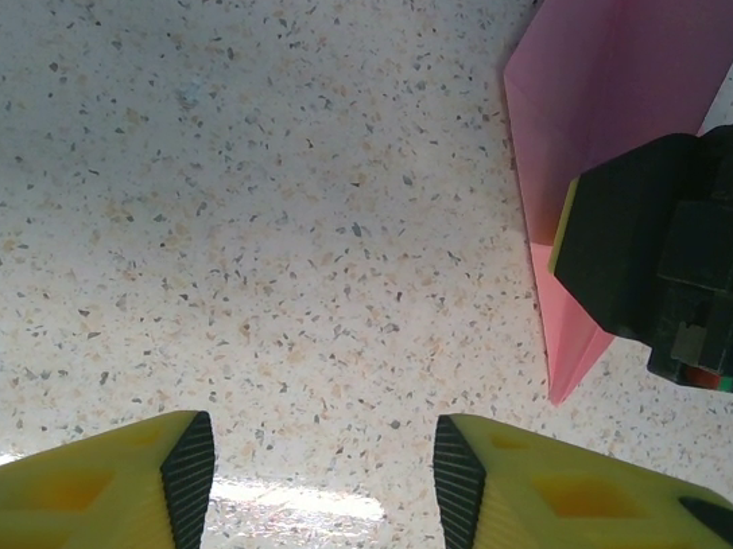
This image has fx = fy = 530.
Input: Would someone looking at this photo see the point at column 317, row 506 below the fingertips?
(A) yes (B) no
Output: (A) yes
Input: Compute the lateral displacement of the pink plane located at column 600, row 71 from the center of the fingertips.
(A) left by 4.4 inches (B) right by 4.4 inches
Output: (B) right by 4.4 inches
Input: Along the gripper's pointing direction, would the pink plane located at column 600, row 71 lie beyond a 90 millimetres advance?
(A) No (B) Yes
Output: (B) Yes
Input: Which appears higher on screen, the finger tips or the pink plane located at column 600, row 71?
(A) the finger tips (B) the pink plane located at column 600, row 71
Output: (B) the pink plane located at column 600, row 71
